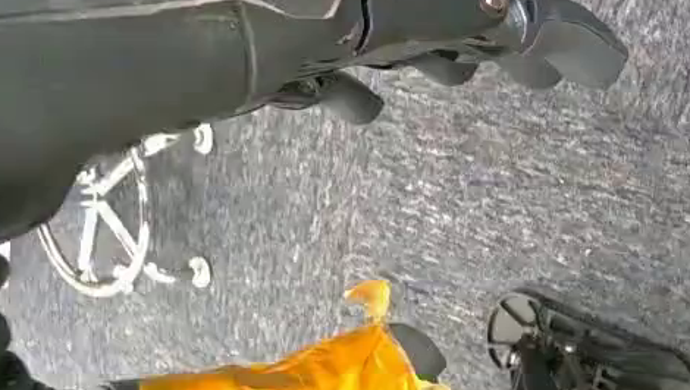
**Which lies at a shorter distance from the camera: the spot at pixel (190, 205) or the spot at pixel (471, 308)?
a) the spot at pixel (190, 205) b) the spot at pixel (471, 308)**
b

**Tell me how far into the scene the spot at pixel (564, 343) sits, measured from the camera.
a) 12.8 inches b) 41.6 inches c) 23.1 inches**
c

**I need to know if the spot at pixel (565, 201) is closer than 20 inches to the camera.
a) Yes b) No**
b

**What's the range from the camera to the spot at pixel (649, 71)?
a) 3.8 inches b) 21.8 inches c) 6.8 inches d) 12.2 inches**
b

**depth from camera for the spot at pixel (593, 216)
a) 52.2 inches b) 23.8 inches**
b

